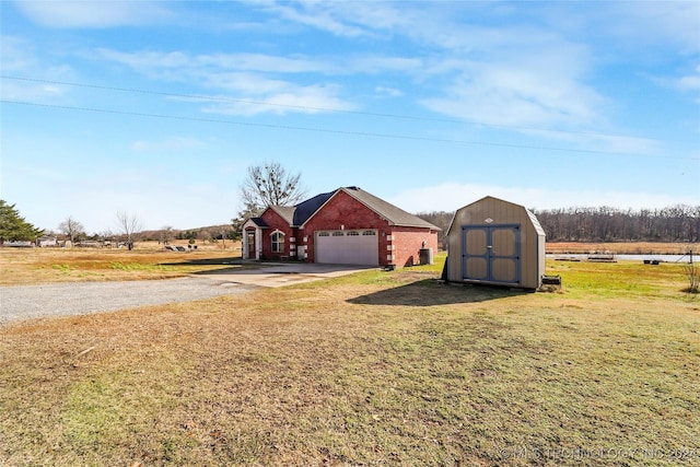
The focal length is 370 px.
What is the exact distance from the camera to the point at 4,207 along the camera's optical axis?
5447 cm

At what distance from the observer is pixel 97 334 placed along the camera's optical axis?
22.8 feet

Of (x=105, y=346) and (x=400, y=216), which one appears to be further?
(x=400, y=216)

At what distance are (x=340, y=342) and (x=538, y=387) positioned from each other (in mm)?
3058

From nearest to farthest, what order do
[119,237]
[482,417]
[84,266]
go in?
[482,417], [84,266], [119,237]

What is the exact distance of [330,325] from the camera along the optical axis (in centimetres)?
754

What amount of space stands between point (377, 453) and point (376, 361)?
2224 mm

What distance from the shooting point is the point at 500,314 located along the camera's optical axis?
853 centimetres

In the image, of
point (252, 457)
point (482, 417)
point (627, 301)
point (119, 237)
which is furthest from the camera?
point (119, 237)

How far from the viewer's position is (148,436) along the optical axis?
3.42m

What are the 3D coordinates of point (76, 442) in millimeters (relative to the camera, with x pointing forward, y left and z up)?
(3330, 2487, -1896)

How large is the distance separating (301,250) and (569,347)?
24.1m

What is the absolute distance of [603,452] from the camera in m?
3.12

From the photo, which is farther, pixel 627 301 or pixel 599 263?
pixel 599 263

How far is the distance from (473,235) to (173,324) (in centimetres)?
991

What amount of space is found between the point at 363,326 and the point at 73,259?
100 ft

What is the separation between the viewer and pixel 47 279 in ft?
52.8

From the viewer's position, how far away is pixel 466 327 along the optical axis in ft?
23.9

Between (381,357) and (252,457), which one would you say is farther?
(381,357)

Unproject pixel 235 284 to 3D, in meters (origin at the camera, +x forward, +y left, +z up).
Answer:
(14.59, 4.55, -2.04)

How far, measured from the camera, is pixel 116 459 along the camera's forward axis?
3.07 meters

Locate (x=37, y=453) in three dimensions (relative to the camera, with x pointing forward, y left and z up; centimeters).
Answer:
(315, 268, -189)

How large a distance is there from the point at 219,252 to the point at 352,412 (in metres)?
42.2
